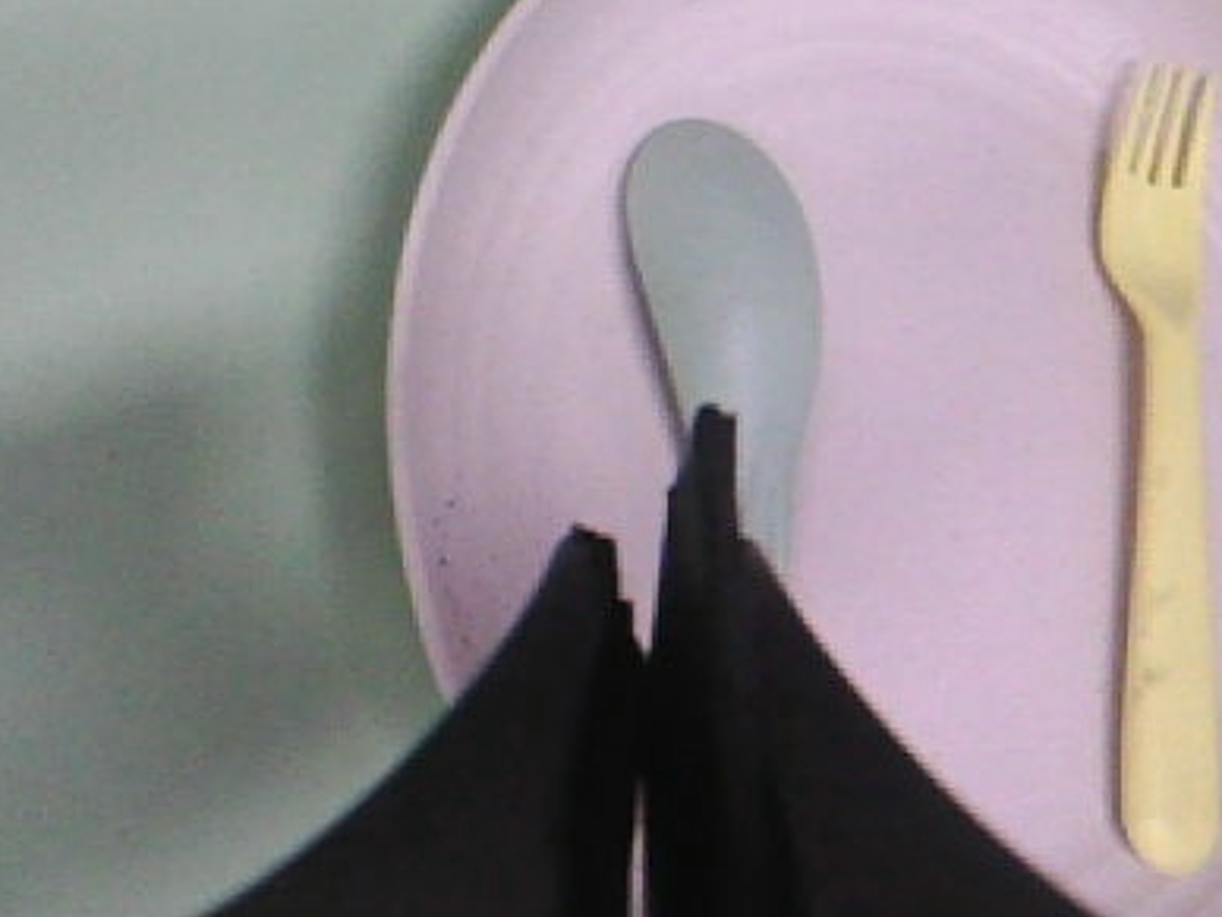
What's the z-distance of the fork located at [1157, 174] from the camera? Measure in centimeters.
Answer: roughly 33cm
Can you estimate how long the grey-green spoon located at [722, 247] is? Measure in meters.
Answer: roughly 0.07m
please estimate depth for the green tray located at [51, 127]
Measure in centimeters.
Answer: roughly 24cm
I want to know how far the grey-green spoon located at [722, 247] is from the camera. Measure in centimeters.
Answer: roughly 27cm
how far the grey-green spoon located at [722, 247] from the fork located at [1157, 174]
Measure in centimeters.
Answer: roughly 11cm
